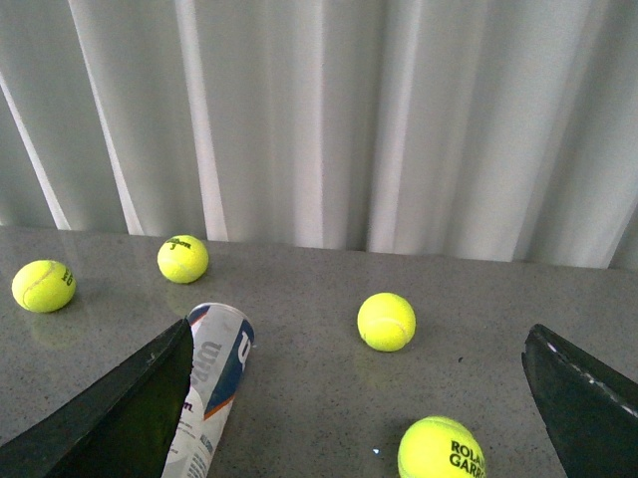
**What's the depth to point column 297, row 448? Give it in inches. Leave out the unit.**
14.3

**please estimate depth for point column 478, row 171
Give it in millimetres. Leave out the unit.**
599

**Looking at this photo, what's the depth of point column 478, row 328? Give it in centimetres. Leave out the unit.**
51.1

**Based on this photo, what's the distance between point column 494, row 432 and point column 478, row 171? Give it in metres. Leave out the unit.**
0.372

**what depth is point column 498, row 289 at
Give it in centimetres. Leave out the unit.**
58.6

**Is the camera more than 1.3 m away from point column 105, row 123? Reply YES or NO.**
NO.

